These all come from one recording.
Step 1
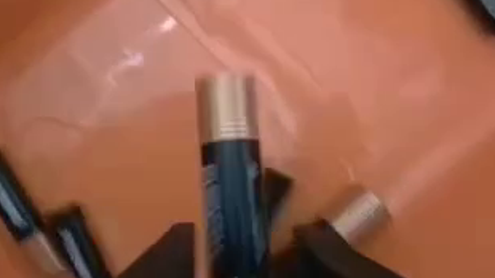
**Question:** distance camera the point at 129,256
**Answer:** 16.0 cm from the camera.

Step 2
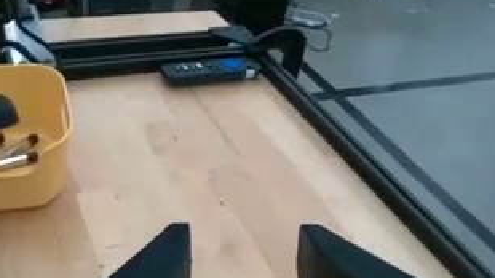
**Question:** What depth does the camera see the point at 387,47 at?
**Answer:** Estimated at 295.7 cm.

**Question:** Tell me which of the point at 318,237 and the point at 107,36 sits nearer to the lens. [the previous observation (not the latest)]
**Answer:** The point at 318,237 is in front.

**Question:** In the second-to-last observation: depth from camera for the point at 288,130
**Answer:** 16.4 cm from the camera.

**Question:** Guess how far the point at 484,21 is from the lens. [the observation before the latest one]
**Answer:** I'd say 16.4 cm.

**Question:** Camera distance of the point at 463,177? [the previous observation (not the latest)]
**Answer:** About 16.4 cm.

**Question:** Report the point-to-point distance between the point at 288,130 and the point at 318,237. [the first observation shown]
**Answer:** That's roughly 6.7 cm.

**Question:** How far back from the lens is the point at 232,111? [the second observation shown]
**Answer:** Looks like 64.1 cm.

